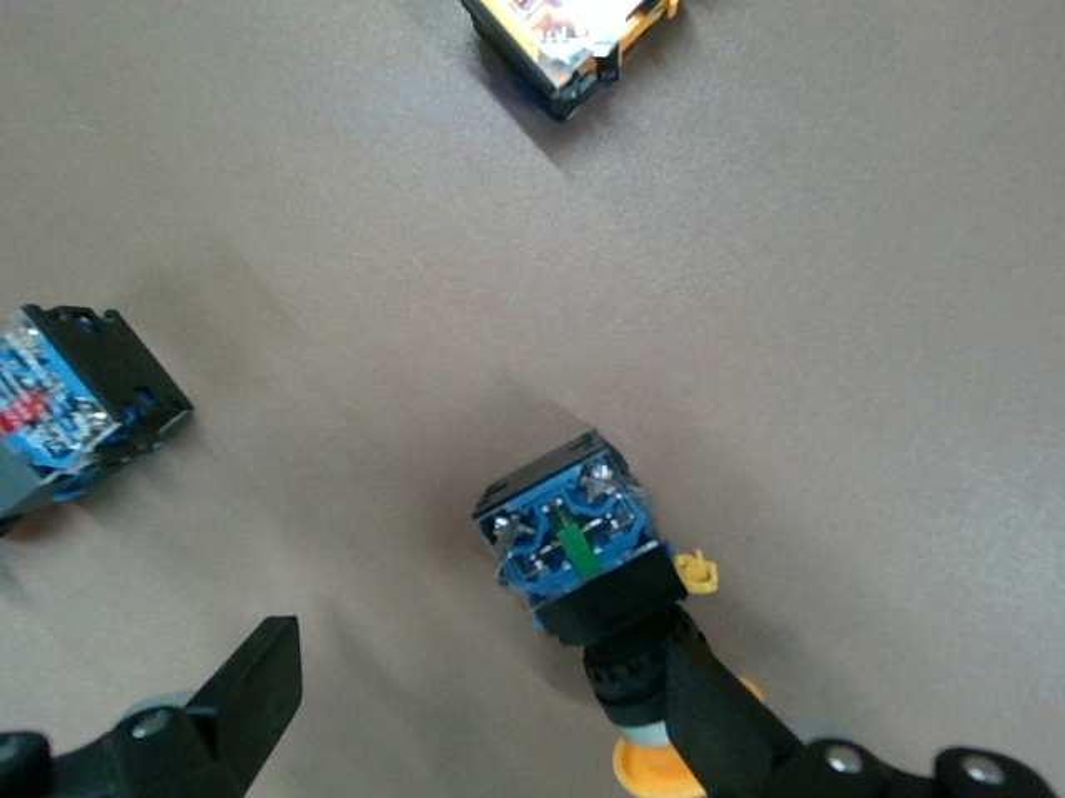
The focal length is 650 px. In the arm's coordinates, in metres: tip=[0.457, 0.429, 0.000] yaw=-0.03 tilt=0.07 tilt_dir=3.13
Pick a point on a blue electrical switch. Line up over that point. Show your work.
Blue electrical switch: pixel (591, 581)
Going straight down, the gripper lands at: (497, 622)
Offset right in the image ≈ 0.024 m
Offset up in the image ≈ 0.026 m
Image right, in the arm's axes = (cos(yaw), sin(yaw)) = (cos(-0.03), sin(-0.03)) = (1.000, -0.030)
Image up, in the arm's axes = (-sin(yaw), cos(yaw)) = (0.030, 1.000)
Move = offset right · image right + offset up · image up = 0.024 · (1.000, -0.030) + 0.026 · (0.030, 1.000) = (0.025, 0.025) m
Goal = tip + move = (0.457, 0.429) + (0.025, 0.025) = (0.482, 0.454) m
Distance to move = √(0.025² + 0.025²) = 0.035 m
Lined up to begin with (within 0.02 m)? 0.035 ≥ 0.02, so no
